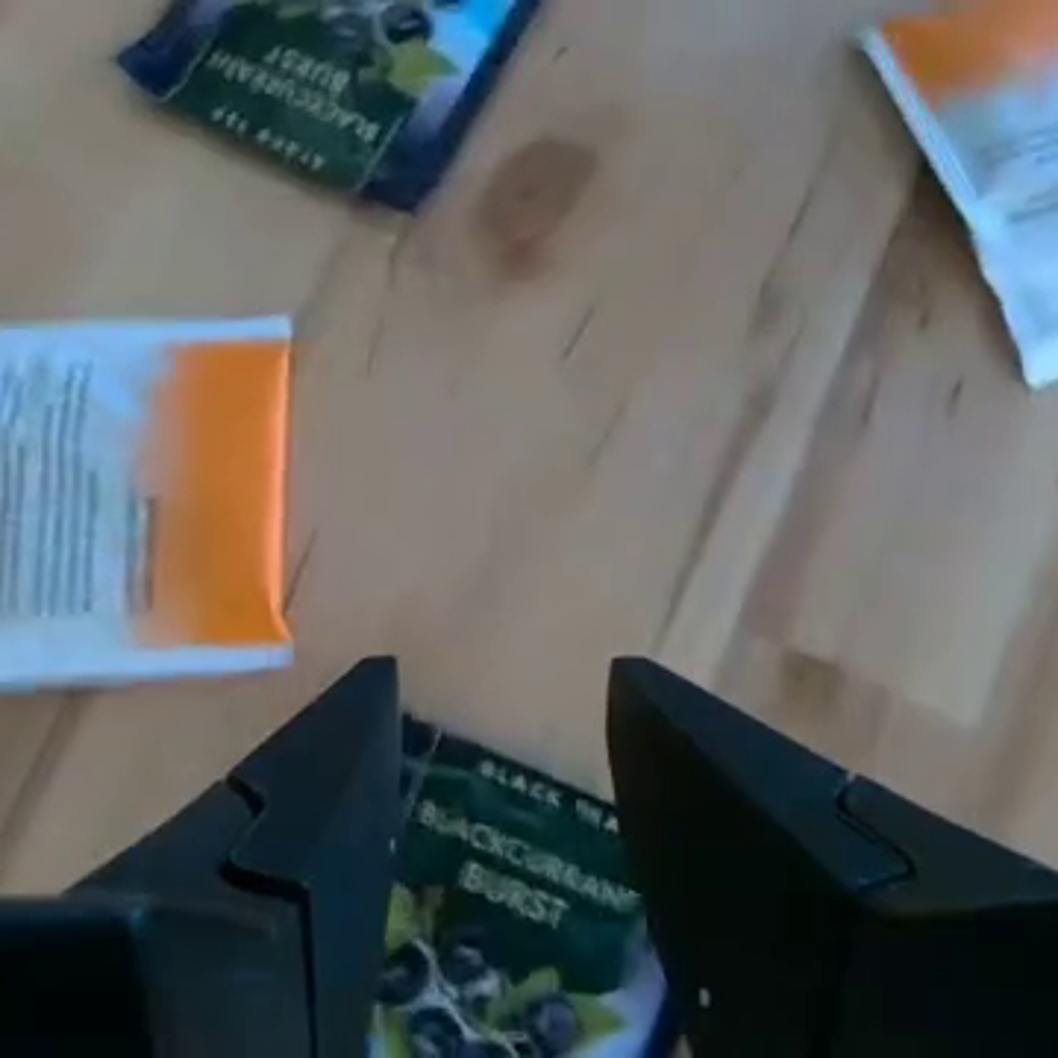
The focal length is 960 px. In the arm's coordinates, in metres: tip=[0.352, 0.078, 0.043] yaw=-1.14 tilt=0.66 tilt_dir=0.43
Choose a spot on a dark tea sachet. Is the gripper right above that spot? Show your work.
Dark tea sachet: pixel (524, 980)
Spot straight below the gripper: (491, 736)
Error right in the image ≈ 0.004 m
Error up in the image ≈ -0.037 m
Image right, in the arm's axes = (cos(yaw), sin(yaw)) = (cos(-1.14), sin(-1.14)) = (0.418, -0.909)
Image up, in the arm's axes = (-sin(yaw), cos(yaw)) = (0.909, 0.418)
Move = error right · image right + error up · image up = 0.004 · (0.418, -0.909) + (-0.037) · (0.909, 0.418) = (-0.032, -0.019) m
Goal = tip + move = (0.352, 0.078) + (-0.032, -0.019) = (0.320, 0.059) m
Length of the move = √((-0.032)² + (-0.019)²) = 0.037 m
Lined up (within 0.02 m)? 0.037 ≥ 0.02, so no
